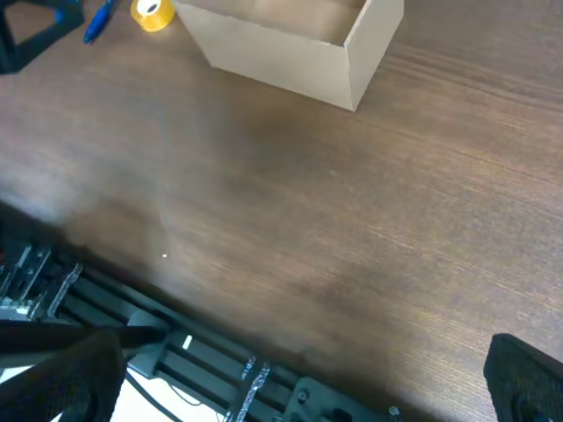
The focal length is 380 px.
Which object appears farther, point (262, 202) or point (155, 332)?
point (262, 202)

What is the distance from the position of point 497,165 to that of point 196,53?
37.9cm

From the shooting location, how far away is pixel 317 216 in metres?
0.38

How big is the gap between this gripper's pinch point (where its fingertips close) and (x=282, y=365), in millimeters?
274

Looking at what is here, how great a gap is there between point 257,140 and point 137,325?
8.93 inches

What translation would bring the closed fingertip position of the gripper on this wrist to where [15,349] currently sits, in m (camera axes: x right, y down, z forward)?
(-0.149, 0.041, 0.119)

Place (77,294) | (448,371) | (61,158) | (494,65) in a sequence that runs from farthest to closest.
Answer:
1. (61,158)
2. (77,294)
3. (494,65)
4. (448,371)

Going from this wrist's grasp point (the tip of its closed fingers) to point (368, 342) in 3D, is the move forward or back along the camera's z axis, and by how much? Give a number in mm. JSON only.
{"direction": "forward", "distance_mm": 242}

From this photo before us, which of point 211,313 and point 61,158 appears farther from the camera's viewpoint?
point 61,158

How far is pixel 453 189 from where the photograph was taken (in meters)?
0.35

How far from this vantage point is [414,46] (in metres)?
0.41

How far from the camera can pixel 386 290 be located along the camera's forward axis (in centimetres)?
34.5

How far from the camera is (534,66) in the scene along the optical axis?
367 mm

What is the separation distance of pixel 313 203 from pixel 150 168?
0.20 meters

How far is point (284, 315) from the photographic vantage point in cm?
36.5

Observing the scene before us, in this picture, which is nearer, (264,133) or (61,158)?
(264,133)

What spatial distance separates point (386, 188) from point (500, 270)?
4.98 inches

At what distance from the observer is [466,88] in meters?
0.38

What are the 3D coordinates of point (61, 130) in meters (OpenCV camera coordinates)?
(-0.286, -0.105, 0.513)

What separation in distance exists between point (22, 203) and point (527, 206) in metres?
0.57

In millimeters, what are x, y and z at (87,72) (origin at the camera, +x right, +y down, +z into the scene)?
(-263, -189, 532)

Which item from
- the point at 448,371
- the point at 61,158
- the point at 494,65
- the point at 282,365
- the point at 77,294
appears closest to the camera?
the point at 448,371

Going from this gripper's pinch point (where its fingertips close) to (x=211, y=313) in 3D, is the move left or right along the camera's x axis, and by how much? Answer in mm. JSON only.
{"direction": "left", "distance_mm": 75}

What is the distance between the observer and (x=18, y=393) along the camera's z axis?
0.216 ft

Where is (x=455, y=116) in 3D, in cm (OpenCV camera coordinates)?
(17.7, -9.6, 37.4)

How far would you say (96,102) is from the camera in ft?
1.68

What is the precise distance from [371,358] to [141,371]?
0.691 feet
